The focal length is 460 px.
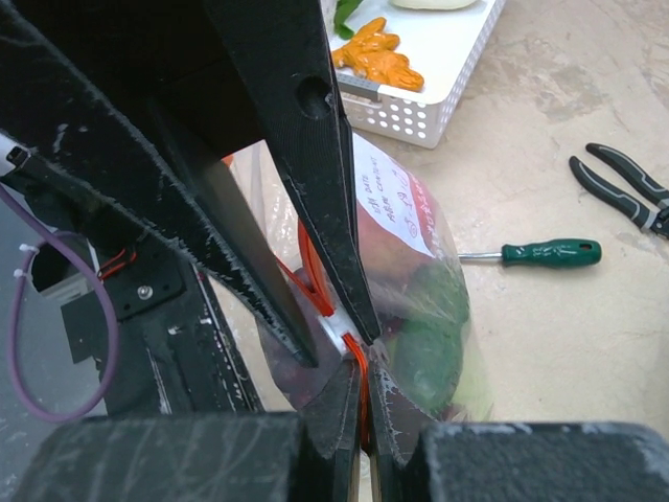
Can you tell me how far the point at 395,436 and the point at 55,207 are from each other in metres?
0.40

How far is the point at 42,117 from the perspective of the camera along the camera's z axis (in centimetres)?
8.7

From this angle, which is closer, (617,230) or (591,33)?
(617,230)

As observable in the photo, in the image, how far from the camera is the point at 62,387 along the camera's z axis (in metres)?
0.43

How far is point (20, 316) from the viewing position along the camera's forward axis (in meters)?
0.47

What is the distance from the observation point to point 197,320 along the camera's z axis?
0.44m

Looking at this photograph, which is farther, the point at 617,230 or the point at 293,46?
the point at 617,230

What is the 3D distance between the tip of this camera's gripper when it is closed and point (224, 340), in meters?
0.31

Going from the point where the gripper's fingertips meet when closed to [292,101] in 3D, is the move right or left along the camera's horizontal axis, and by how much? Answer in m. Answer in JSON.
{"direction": "left", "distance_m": 0.019}

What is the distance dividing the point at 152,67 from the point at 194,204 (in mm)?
32

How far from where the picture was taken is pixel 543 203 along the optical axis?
44.2 cm

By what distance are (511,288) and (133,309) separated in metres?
0.36

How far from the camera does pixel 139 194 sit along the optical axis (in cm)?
10.3

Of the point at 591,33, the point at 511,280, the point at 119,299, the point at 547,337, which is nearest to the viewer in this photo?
the point at 547,337

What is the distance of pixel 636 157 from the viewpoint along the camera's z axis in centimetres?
45.0

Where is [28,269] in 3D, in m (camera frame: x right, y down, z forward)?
(-0.313, 0.019, 0.489)

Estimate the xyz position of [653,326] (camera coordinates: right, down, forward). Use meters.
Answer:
(0.278, 0.066, 0.369)

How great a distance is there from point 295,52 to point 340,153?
0.084 ft

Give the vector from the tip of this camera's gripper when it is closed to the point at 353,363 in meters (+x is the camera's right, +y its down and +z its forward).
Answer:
(-0.004, -0.005, -0.014)

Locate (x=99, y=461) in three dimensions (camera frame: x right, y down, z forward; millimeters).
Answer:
(-16, 14, 32)

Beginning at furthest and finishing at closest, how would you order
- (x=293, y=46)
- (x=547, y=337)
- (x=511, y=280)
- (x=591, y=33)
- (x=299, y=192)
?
(x=591, y=33) > (x=511, y=280) > (x=547, y=337) > (x=299, y=192) > (x=293, y=46)

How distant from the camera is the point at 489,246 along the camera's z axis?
43.0cm

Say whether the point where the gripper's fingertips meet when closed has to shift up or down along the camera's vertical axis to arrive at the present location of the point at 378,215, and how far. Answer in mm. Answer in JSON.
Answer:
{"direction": "up", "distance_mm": 51}

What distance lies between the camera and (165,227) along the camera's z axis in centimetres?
11.0

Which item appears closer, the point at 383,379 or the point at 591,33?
the point at 383,379

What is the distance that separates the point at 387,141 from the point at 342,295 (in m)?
0.41

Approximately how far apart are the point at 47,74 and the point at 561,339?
0.40 m
